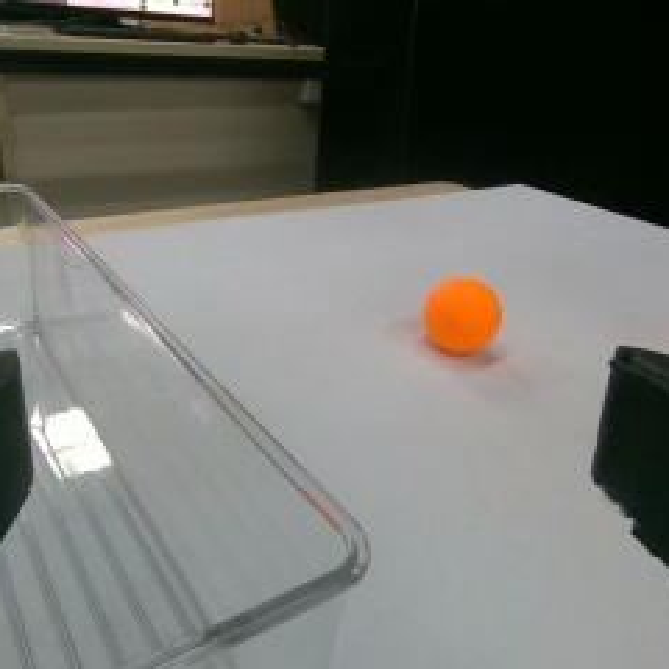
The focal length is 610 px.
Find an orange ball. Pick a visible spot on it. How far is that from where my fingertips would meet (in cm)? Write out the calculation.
Where the fingertips would meet: at (302, 374), depth ≈ 11.4 cm
Orange ball: at (461, 310), depth ≈ 30.7 cm
Forward = object depth - fingertip depth = 30.7 - 11.4 = 19.3 cm
Right of the fingertips ≈ 9.7 cm
Down from the fingertips ≈ -2.0 cm
Total distance = √(forward² + right² + down²) = √(19.3² + 9.7² + (-2.0)²) = 21.7 cm
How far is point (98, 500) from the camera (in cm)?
21.0
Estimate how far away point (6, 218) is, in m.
0.289
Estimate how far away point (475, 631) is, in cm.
17.7
